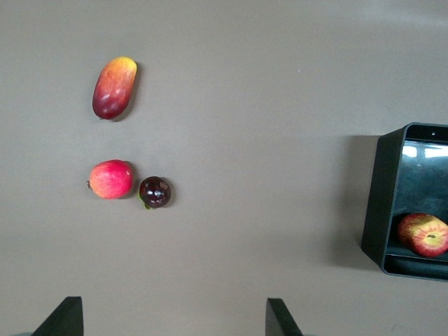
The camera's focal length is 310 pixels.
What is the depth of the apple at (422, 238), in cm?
52.6
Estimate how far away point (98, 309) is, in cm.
67.0
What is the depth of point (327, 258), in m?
0.606
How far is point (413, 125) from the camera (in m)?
0.475
